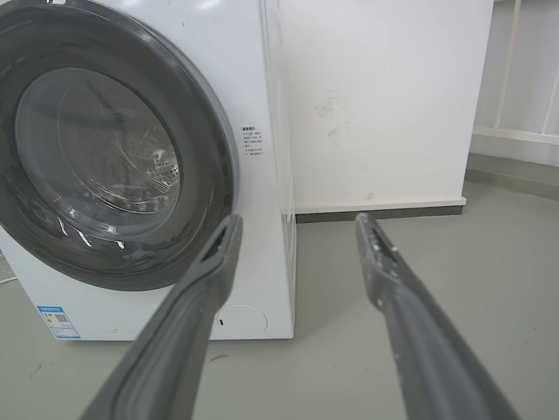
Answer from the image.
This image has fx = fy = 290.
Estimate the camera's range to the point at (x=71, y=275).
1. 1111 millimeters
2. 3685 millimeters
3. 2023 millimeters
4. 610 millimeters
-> 4
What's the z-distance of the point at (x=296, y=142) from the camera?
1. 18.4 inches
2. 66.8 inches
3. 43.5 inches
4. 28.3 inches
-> 3
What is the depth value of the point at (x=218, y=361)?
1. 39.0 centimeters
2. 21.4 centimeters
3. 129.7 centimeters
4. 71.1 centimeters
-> 4
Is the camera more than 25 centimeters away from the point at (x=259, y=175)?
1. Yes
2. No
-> 1
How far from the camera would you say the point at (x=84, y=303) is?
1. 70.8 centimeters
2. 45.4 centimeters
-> 1
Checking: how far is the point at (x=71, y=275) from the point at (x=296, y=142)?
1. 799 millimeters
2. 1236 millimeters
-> 1
